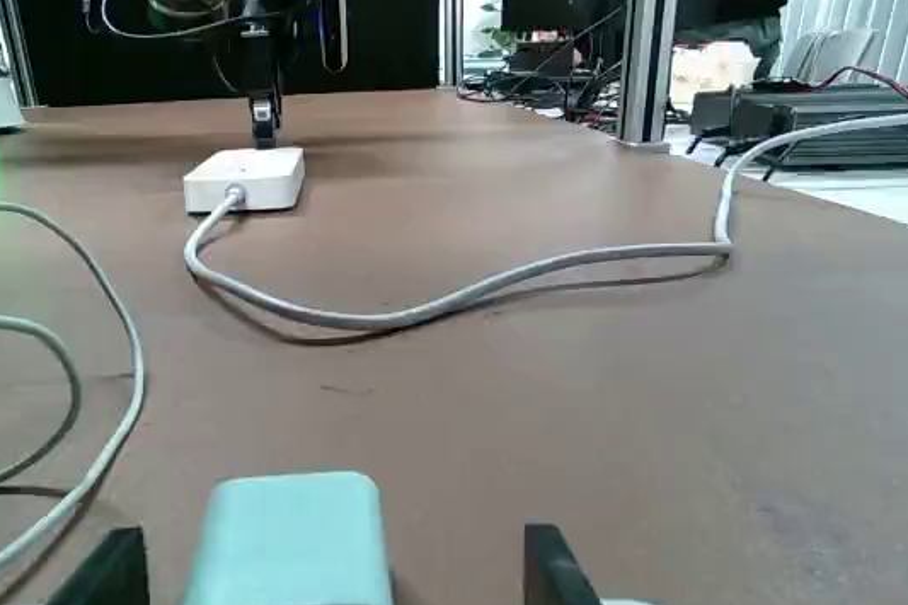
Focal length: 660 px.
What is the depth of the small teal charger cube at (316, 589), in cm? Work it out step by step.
Physical span ≈ 3.9 cm
Edges: (188, 589), (389, 589)
Apparent span = 389 - 188 = 201 px
Depth = focal length * physical span / apparent span = 660 * 3.9 / 201 = 12.8 cm
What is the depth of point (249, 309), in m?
0.330
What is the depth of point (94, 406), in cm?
24.4
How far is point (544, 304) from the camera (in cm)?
32.3
